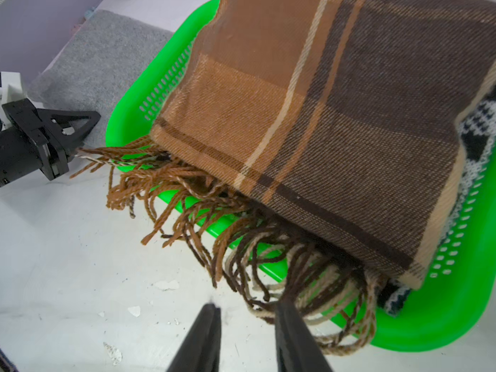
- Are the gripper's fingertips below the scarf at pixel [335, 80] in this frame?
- Yes
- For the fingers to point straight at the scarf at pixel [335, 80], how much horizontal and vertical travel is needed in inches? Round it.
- 3 in to the right, 3 in up
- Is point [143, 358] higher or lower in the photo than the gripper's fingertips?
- Lower
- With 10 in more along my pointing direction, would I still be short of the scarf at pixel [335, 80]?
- No
